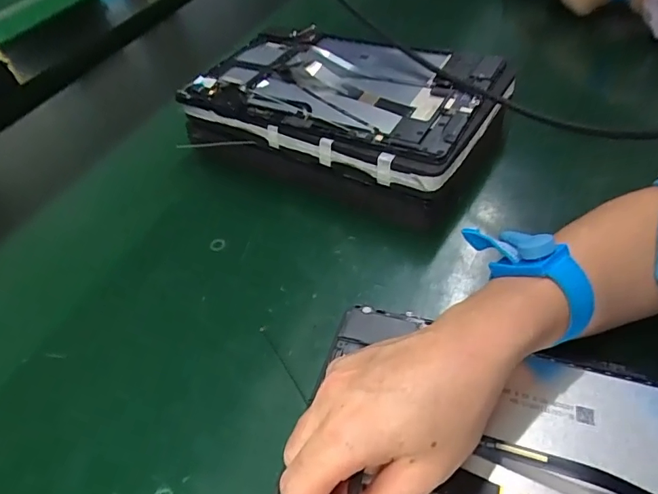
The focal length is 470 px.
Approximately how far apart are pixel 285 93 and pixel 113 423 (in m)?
0.268

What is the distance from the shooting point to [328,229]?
1.305 ft

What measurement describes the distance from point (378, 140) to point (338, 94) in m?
0.071

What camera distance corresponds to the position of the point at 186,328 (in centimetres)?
30.5

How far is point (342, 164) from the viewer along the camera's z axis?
1.121 feet

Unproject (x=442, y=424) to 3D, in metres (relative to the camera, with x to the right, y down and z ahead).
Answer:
(0.042, 0.065, 0.172)

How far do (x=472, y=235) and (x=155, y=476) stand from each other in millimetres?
207

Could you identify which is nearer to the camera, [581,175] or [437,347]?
[437,347]

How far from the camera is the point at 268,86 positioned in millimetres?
397

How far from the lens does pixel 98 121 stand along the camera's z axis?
118.1 centimetres

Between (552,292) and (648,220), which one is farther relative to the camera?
(648,220)

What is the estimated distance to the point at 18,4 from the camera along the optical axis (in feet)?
3.034

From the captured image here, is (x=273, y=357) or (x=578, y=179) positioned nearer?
(x=273, y=357)

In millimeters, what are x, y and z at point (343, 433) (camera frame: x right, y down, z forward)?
(5, 67, 168)

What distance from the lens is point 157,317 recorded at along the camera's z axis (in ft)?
1.028

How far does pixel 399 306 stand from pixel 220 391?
122 millimetres

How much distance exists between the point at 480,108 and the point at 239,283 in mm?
215

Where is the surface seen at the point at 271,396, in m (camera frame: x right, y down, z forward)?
(-0.033, 0.085, 0.266)

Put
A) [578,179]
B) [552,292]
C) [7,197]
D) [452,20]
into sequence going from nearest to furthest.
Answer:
[552,292], [578,179], [452,20], [7,197]

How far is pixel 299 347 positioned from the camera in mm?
288

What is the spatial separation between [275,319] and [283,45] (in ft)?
0.869

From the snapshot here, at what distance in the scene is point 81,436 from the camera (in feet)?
0.854

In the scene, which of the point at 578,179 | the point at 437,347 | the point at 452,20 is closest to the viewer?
the point at 437,347
